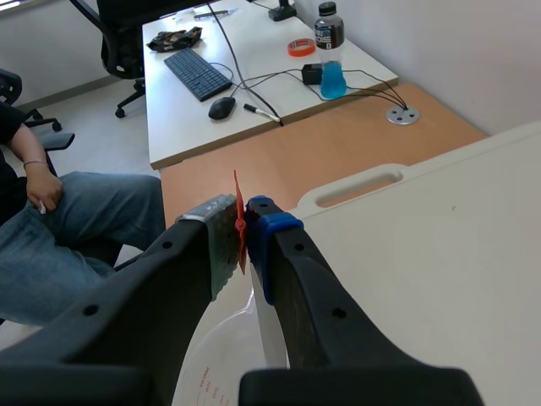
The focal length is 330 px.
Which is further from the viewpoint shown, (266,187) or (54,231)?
(54,231)

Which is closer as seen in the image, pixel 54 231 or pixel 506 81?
pixel 506 81

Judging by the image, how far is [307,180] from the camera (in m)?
0.69

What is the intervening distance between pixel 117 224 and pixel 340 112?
0.76 meters

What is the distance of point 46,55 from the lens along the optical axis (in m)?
2.70

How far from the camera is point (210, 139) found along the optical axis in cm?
84.8

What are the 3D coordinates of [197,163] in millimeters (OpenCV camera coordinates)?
(-189, -91, 806)

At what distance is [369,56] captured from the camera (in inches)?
38.20

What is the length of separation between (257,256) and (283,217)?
18 millimetres

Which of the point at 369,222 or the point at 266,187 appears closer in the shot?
the point at 369,222

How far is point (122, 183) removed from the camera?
1039mm

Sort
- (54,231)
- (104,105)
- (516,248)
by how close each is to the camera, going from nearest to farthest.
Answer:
1. (516,248)
2. (54,231)
3. (104,105)

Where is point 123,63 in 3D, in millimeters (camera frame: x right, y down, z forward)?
(-1028, -931, 2223)

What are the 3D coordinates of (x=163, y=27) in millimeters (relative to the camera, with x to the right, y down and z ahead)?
(-512, -795, 1501)

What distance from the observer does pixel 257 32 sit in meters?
1.26

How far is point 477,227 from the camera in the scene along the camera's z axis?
1.017ft

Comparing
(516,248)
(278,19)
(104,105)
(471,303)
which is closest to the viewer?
(471,303)

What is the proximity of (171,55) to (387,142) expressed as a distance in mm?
962

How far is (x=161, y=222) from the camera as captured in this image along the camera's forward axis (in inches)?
43.43

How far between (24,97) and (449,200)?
356.4cm

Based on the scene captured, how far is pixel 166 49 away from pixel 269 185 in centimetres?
94.0

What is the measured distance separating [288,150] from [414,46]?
1.356ft

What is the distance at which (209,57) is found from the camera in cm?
118.5
